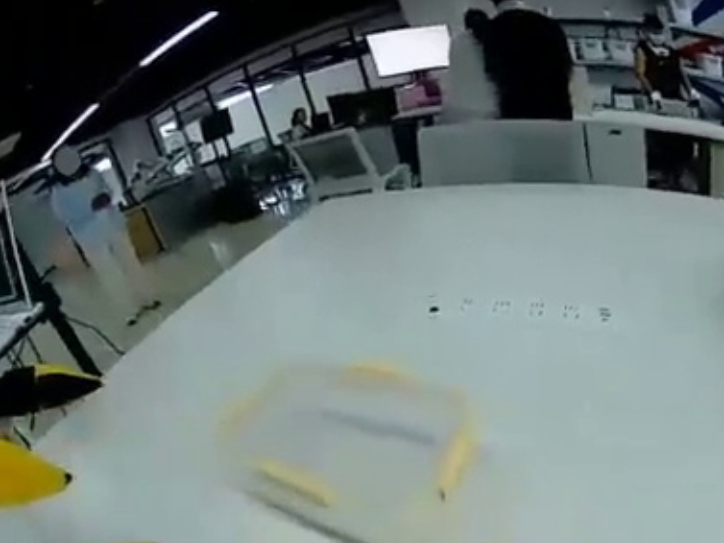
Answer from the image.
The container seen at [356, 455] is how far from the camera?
31.4cm
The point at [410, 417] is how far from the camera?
34.3cm
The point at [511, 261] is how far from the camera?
57.6cm
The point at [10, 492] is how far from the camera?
9.8cm
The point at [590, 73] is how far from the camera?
357.3cm
